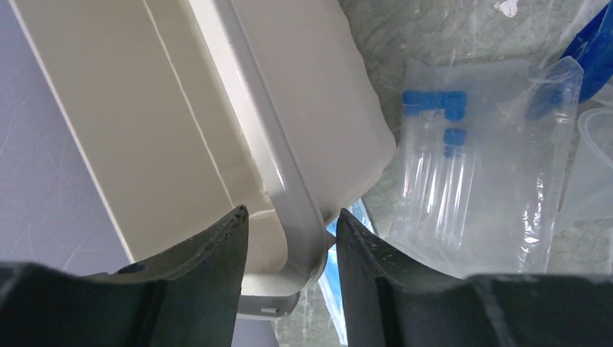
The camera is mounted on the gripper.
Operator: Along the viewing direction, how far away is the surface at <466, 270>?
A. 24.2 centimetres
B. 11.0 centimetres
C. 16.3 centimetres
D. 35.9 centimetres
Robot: A
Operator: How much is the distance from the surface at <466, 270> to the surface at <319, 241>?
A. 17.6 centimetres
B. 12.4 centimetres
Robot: A
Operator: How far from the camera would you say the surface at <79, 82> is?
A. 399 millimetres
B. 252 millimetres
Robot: B
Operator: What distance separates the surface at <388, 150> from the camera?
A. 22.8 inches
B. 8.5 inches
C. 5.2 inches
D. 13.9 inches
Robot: B
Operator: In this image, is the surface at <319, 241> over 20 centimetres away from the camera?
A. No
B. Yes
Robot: A
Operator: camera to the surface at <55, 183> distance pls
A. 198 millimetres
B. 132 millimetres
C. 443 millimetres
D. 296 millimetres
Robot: D
